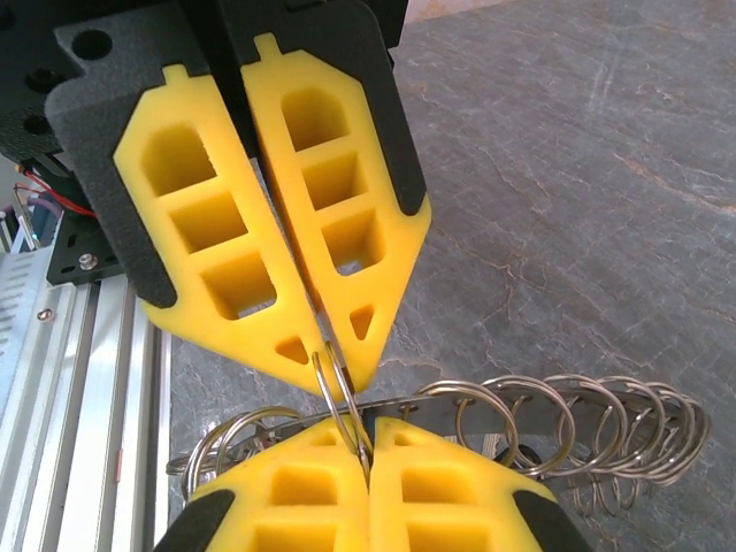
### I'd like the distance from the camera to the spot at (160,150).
about 77 millimetres

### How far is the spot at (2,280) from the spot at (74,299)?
about 79 millimetres

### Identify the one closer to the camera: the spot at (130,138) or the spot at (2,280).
the spot at (130,138)

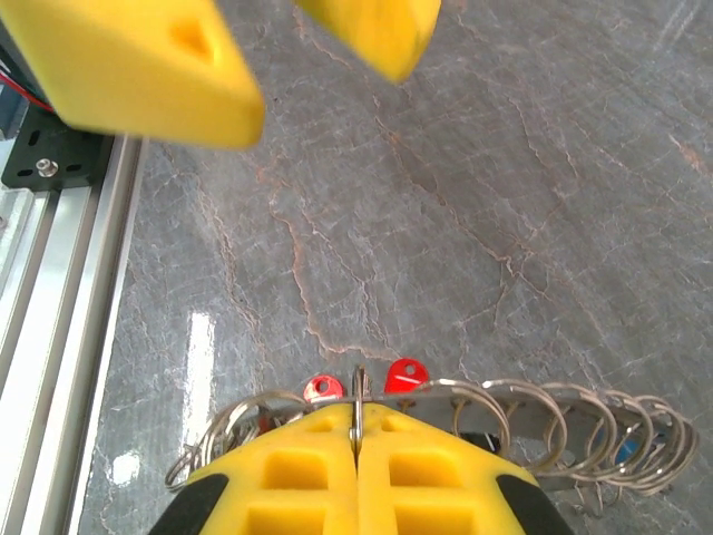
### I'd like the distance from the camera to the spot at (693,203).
about 284 millimetres

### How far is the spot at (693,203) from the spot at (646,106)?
about 92 millimetres

